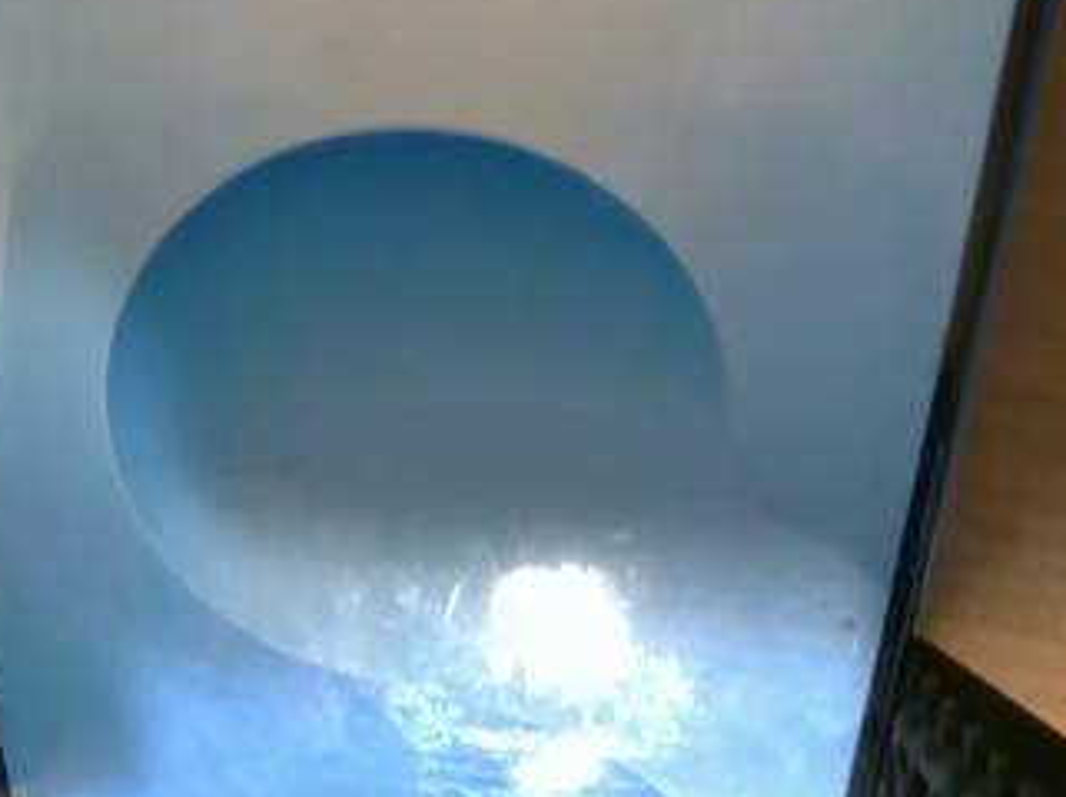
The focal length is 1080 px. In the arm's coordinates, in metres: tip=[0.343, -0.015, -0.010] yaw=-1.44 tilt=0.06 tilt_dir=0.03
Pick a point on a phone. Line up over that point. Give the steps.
Phone: pixel (433, 54)
Spot straight below the gripper: (425, 691)
Error right in the picture ≈ -0.001 m
Error up in the picture ≈ 0.057 m
Picture right, in the arm's axes = (cos(yaw), sin(yaw)) = (cos(-1.44), sin(-1.44)) = (0.130, -0.991)
Picture up, in the arm's axes = (-sin(yaw), cos(yaw)) = (0.991, 0.130)
Move = error right · picture right + error up · picture up = -0.001 · (0.130, -0.991) + 0.057 · (0.991, 0.130) = (0.056, 0.008) m
New position = tip + move = (0.343, -0.015) + (0.056, 0.008) = (0.399, -0.007) m
Length of the move = √(0.056² + 0.008²) = 0.057 m
Lined up before moving (within 0.02 m)? 0.057 ≥ 0.02, so no
